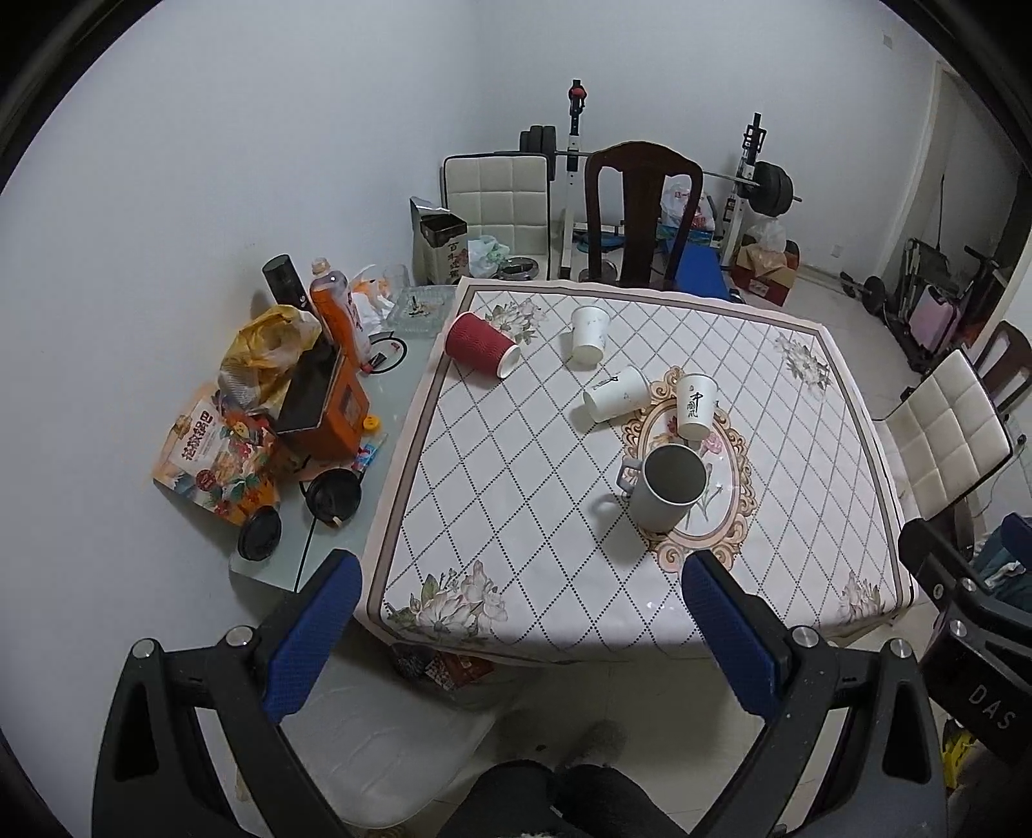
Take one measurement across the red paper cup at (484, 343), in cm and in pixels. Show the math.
Physical size ≈ 7.3 cm
Endpoints: (470, 366), (494, 328)
Apparent size = √((494 − 470)² + (366 − 328)²) = 45 px
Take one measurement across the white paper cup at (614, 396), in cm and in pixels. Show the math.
Physical size ≈ 9.9 cm
Endpoints: (588, 410), (646, 381)
Apparent size = √((646 − 588)² + (410 − 381)²) = 65 px
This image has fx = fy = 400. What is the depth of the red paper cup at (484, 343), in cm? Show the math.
Distance from the camera = focal length × physical size ÷ apparent size = 400 × 7.3 ÷ 45 = 64.9 cm
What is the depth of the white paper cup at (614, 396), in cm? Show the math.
Distance from the camera = focal length × physical size ÷ apparent size = 400 × 9.9 ÷ 65 = 60.9 cm
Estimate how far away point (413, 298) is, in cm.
76.8
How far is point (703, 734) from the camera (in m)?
0.824
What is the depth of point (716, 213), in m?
1.987
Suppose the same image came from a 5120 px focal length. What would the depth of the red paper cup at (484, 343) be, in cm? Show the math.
Distance from the camera = focal length × physical size ÷ apparent size = 5120 × 7.3 ÷ 45 = 830.6 cm
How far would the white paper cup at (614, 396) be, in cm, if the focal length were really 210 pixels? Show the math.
Distance from the camera = focal length × physical size ÷ apparent size = 210 × 9.9 ÷ 65 = 32.0 cm
